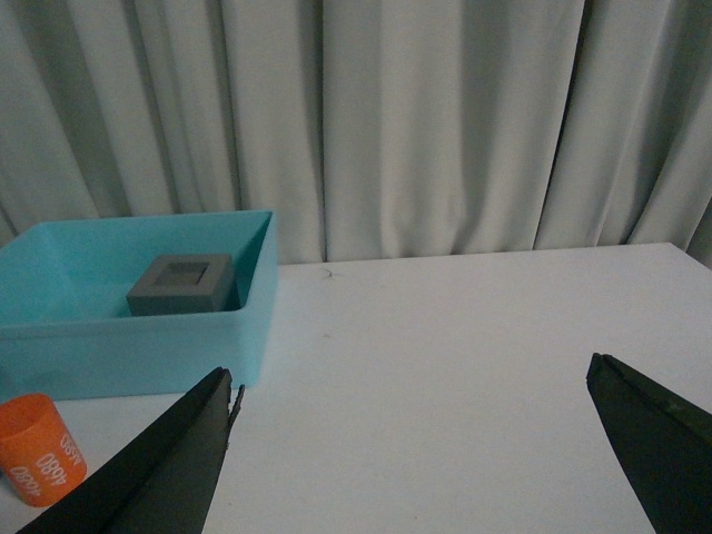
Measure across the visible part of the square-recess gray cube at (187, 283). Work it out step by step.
Actual span ≈ 10.9 cm
Edges: (134, 286), (234, 281)
Span in the image = √((234 − 134)² + (286 − 281)²) = 100 px
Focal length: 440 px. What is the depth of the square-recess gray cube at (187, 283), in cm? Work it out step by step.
Distance = focal length × actual span / span in the image = 440 × 10.9 / 100 = 48.0 cm
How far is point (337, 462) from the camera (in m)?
0.385
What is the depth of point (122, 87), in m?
0.521
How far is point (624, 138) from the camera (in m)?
0.584
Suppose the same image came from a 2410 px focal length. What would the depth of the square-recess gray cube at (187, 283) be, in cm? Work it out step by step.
Distance = focal length × actual span / span in the image = 2410 × 10.9 / 100 = 262.7 cm
